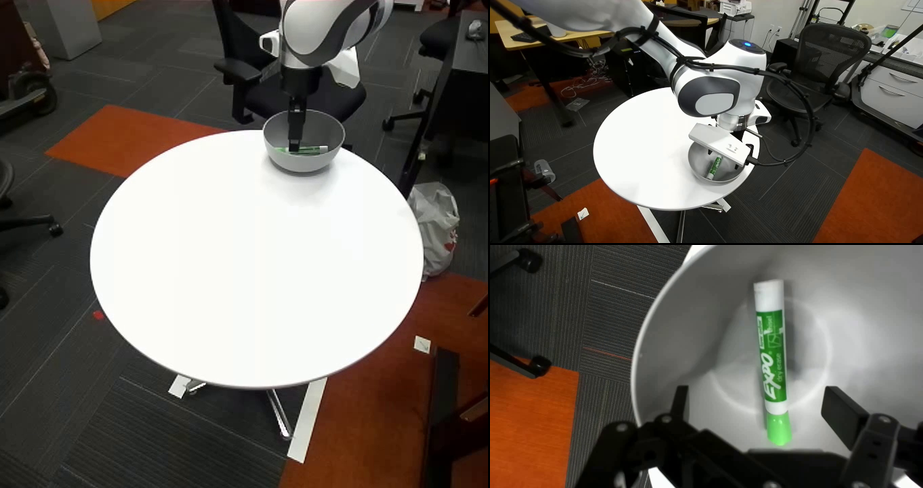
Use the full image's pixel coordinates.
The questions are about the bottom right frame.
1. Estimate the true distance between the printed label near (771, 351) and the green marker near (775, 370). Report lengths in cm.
1.3 cm
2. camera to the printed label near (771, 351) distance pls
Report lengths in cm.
16.3 cm
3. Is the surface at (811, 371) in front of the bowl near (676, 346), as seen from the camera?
no
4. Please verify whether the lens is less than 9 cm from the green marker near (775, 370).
no
